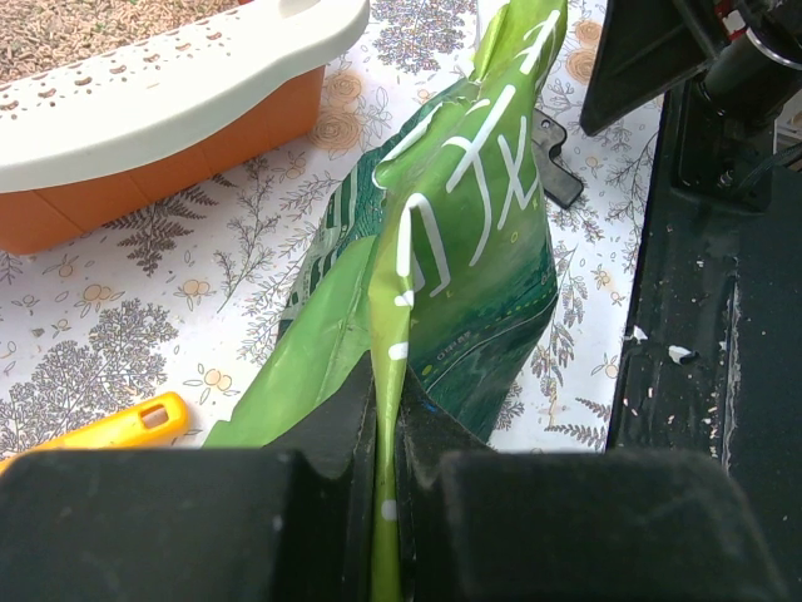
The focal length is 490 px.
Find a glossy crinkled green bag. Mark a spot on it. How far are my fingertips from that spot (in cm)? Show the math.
Where the fingertips would meet: pixel (386, 365), depth ≈ 14.9 cm
Glossy crinkled green bag: pixel (427, 272), depth ≈ 13.1 cm
Forward = object depth - fingertip depth = 13.1 - 14.9 = -1.8 cm
Right of the fingertips ≈ 1.1 cm
Down from the fingertips ≈ -2.7 cm
Distance = √(forward² + right² + down²) = √((-1.8)² + 1.1² + (-2.7)²) = 3.4 cm
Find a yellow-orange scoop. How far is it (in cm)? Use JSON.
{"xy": [154, 420], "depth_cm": 25.8}
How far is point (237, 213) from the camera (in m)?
0.33
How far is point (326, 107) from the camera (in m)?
0.37
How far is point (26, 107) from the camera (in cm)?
21.3
